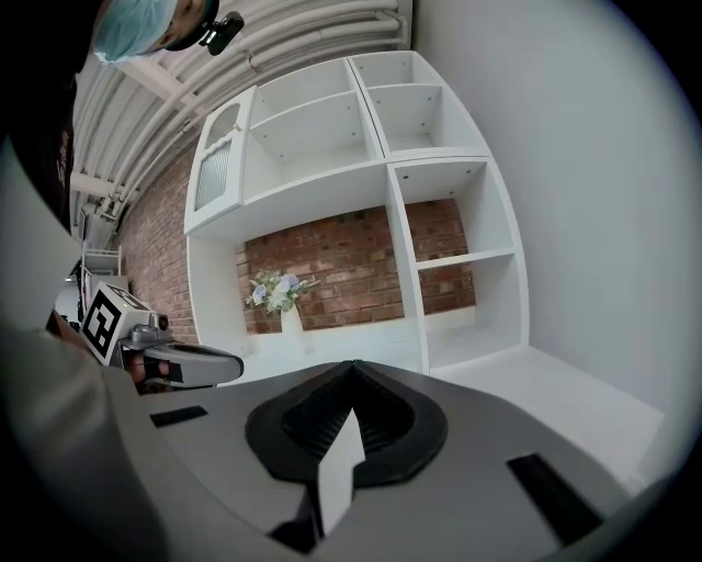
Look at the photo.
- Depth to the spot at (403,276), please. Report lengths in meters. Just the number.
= 0.465
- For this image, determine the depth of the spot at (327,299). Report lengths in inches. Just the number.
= 27.3
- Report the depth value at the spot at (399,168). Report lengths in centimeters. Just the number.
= 34.8
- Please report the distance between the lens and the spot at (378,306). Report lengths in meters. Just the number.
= 0.662
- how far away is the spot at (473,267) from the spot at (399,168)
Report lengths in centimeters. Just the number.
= 41.0
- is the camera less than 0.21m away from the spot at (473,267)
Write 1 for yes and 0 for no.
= 0
